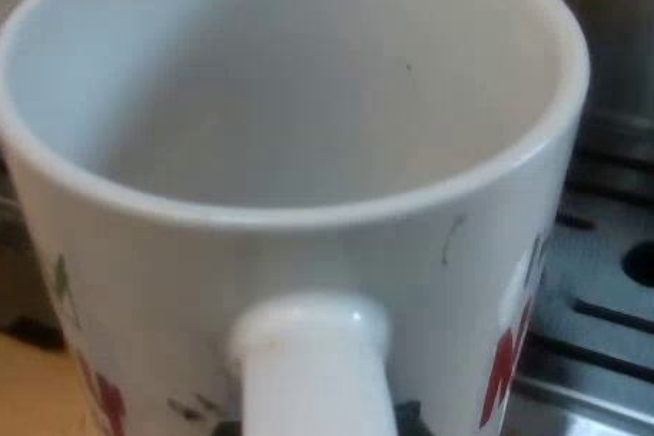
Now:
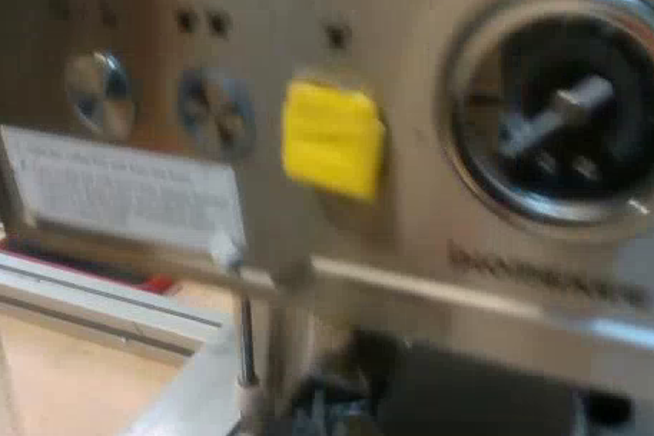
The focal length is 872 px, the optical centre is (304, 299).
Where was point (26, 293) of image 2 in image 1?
out of view
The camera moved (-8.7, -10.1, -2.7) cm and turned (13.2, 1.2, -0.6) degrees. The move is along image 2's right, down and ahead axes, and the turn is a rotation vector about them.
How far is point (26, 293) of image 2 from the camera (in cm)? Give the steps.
Same point in image 1: out of view, so can't triangulate
Depth by eye ≈ 59.6 cm
